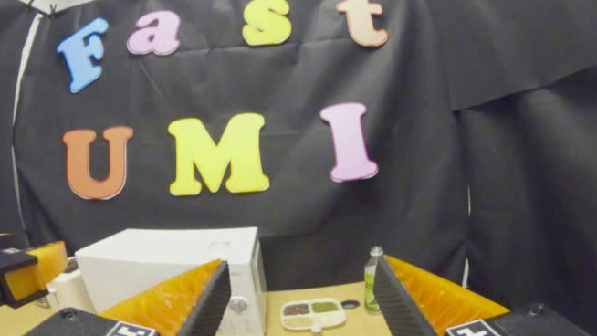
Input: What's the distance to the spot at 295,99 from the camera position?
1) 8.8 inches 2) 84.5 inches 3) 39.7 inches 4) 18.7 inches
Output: 3
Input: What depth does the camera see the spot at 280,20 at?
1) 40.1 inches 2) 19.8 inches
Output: 1
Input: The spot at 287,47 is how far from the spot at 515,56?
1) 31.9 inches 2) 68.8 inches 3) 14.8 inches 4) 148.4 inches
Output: 1
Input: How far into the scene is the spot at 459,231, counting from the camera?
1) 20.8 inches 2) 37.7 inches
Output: 2
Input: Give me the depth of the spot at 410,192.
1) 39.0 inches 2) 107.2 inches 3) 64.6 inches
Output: 1
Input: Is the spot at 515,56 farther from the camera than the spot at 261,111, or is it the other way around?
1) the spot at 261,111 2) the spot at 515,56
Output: 1
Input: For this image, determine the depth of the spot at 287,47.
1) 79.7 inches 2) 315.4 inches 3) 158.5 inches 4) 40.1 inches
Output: 4
